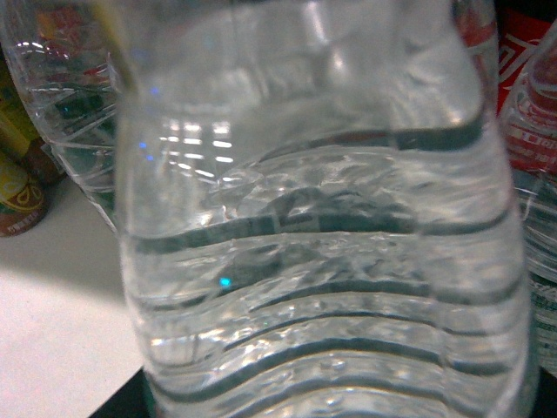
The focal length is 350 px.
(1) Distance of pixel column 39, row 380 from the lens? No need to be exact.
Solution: About 0.23 m.
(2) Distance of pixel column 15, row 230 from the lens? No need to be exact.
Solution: About 0.33 m.
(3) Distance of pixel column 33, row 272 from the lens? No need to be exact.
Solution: About 0.29 m.
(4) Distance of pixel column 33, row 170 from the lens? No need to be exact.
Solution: About 0.34 m.
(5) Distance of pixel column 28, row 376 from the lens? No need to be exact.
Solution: About 0.23 m.
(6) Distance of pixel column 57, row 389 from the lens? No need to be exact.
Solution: About 0.22 m.
